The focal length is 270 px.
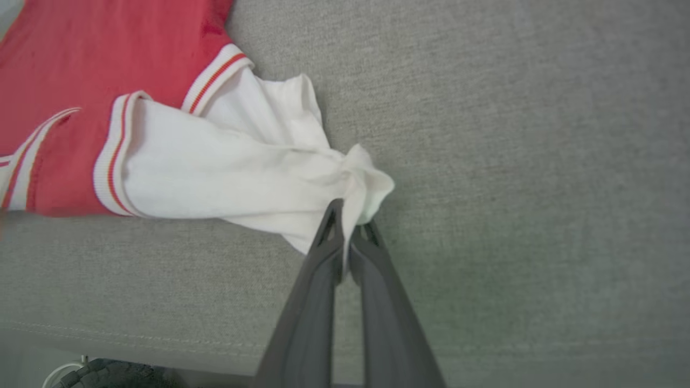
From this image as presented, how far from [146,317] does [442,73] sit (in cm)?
21.4

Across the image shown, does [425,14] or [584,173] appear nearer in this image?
[584,173]

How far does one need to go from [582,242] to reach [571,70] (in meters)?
0.073

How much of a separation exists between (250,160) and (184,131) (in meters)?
0.040

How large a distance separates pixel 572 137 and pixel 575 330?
8.0cm

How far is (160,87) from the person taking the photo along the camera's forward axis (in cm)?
14.9

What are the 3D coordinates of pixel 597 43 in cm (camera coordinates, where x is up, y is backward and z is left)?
(6.3, -10.5, -10.8)

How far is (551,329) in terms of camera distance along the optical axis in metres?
0.105

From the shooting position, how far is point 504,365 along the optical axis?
109mm

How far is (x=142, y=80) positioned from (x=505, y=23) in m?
0.200

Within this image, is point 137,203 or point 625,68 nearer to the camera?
point 625,68

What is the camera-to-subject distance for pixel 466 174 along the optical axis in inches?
4.57

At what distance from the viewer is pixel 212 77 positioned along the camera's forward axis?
0.441ft

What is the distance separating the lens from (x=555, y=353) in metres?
0.104

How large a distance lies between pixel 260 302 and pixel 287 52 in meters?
0.135

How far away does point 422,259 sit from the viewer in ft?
0.390

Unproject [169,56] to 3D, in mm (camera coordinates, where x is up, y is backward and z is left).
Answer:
(79, -150, 102)

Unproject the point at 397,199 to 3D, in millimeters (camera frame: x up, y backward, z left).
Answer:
(-4, -123, -25)

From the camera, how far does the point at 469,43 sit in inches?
4.70

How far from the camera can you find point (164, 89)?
148mm
